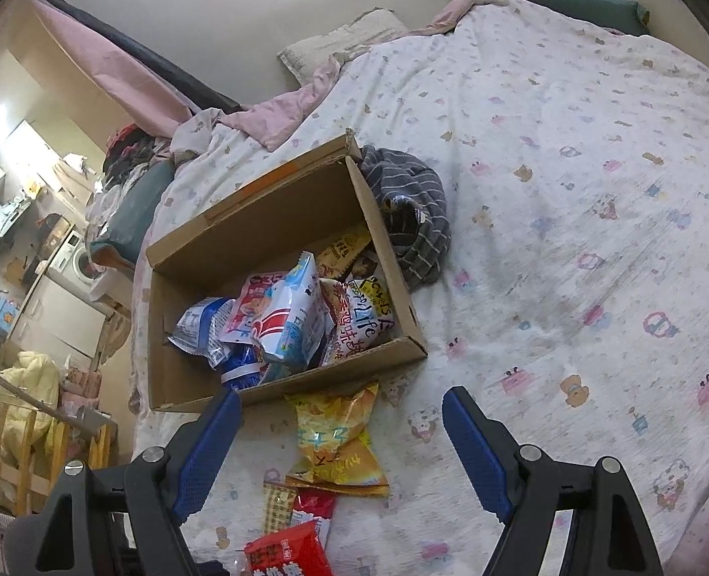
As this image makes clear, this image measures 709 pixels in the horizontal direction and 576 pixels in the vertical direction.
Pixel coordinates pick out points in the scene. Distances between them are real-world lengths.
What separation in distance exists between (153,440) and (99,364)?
2.300 m

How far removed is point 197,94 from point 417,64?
0.813 meters

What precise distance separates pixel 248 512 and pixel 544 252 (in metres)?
0.379

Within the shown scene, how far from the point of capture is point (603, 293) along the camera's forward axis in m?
0.189

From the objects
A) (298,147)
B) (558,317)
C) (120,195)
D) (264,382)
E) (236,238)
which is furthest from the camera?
(120,195)

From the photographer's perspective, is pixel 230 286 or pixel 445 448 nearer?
pixel 445 448

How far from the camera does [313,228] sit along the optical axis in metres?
0.349

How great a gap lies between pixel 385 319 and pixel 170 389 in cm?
25.0

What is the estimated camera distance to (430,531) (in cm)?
16.6

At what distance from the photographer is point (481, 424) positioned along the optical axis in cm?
8.4

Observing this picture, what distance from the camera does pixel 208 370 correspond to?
1.174 feet

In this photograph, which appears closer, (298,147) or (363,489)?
(363,489)

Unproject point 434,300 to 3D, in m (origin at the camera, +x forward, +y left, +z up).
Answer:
(0.302, -0.080, -0.012)

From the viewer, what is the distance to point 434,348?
0.276 m

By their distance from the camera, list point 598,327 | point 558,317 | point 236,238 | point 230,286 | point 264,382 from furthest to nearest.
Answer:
point 230,286 → point 236,238 → point 264,382 → point 558,317 → point 598,327

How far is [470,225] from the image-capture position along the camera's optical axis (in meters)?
0.308

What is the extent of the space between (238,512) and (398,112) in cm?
66.1

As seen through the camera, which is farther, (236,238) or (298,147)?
(298,147)

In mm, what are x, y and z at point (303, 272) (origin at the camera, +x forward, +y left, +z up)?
(258, 43, 13)

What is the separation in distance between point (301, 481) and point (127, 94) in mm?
1241

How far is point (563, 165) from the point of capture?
0.890 feet

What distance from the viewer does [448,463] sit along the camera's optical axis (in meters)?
0.194

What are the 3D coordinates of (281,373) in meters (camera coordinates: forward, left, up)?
(0.244, 0.060, -0.070)
